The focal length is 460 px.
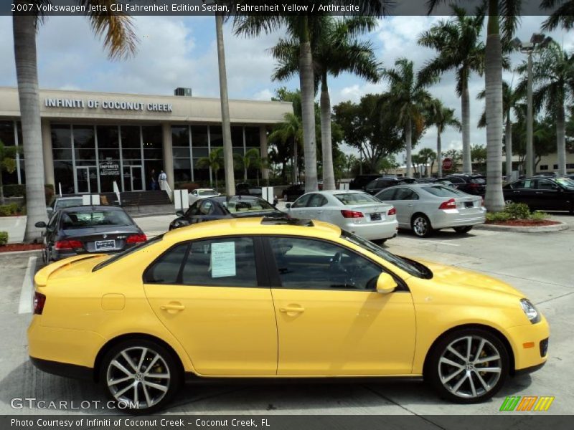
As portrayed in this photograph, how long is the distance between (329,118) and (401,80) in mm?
14630

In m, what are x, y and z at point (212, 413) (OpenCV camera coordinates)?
(-0.58, 1.53, 3.53)

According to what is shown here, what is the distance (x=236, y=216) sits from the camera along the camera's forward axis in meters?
10.2

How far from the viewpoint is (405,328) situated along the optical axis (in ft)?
11.4

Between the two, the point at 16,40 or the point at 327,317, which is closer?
the point at 327,317

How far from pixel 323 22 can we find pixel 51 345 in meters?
16.3

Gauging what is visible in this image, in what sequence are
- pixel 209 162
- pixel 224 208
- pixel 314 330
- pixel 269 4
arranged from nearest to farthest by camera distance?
pixel 314 330 < pixel 224 208 < pixel 269 4 < pixel 209 162

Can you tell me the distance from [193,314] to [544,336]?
279 centimetres

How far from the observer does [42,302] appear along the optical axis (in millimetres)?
3574

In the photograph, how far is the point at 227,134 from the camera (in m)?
17.8

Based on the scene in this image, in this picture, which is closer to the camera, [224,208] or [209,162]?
[224,208]

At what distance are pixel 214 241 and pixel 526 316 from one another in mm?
2541

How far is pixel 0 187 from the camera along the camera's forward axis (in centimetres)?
2816

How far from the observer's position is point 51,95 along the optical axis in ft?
99.2

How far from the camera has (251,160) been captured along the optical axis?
36938mm

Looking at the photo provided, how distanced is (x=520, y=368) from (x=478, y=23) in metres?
27.6

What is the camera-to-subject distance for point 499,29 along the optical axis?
15.1 meters

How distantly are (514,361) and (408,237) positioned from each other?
362 inches

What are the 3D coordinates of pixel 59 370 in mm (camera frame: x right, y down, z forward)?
(-1750, 1197, 3529)

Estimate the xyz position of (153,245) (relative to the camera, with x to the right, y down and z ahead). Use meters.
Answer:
(-1.10, 0.25, 3.78)

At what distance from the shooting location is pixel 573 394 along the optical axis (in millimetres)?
3744

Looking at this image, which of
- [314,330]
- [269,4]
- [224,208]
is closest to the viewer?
[314,330]

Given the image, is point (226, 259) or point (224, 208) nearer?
point (226, 259)
